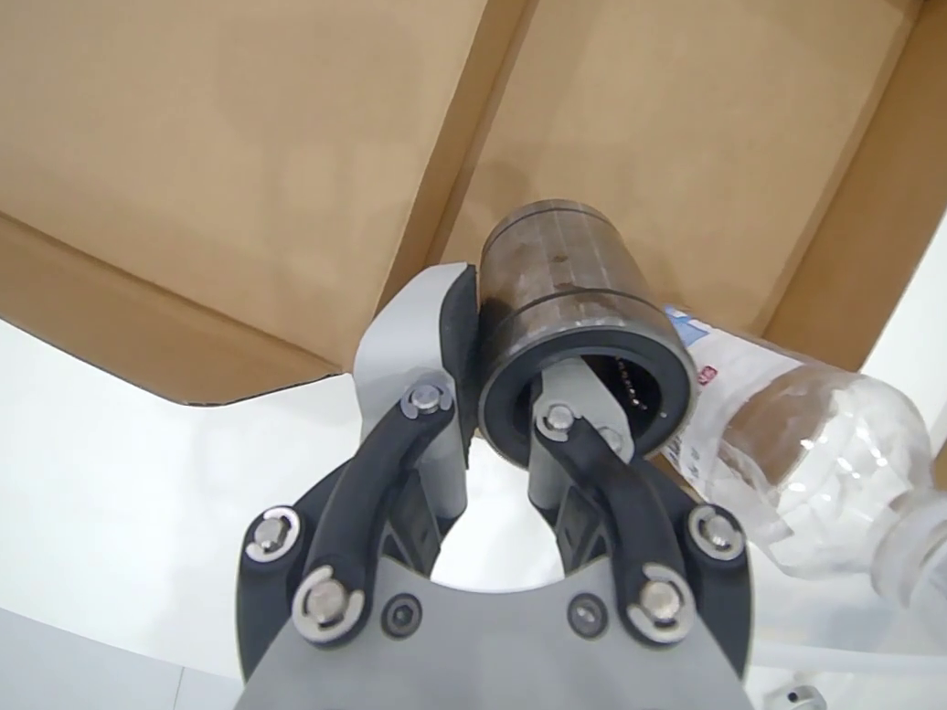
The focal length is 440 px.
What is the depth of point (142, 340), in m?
0.138
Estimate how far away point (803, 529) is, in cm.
11.1
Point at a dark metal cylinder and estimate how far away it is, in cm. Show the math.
Position in the image: (564, 297)
Edges: (478, 337), (670, 321)
Apparent span = sqrt((670 - 478)^2 + (337 - 321)^2) = 193 px
Actual span ≈ 5.0 cm
Depth = focal length * actual span / apparent span = 440 * 5.0 / 193 = 11.4 cm
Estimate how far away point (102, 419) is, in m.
0.231
